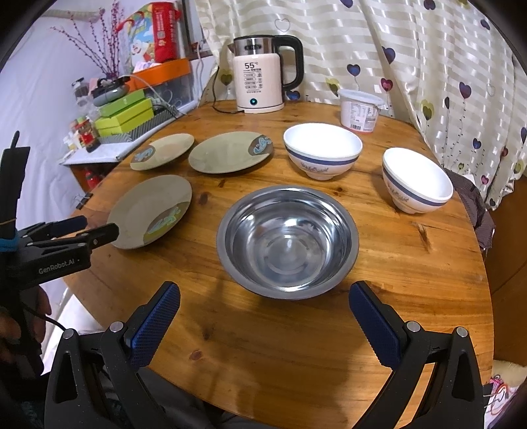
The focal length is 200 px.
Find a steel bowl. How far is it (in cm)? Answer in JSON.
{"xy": [286, 242], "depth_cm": 21.4}
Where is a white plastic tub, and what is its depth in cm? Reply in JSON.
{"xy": [359, 108], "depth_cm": 35.7}
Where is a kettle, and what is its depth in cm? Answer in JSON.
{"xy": [257, 63], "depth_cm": 40.4}
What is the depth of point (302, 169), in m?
0.26
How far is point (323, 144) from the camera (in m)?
0.29
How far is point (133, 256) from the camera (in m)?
0.22
